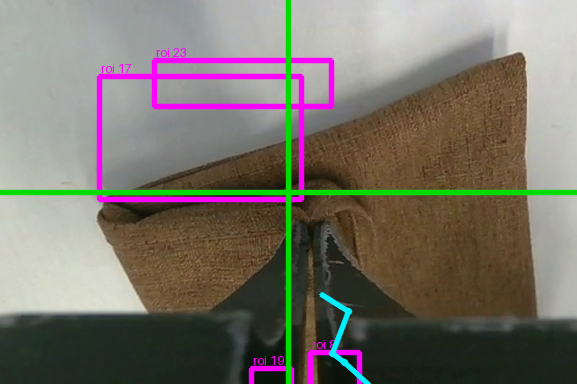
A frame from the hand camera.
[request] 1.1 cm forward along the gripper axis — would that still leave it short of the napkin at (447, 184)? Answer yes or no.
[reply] yes
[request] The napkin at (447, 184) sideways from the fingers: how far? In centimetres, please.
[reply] right 4.9
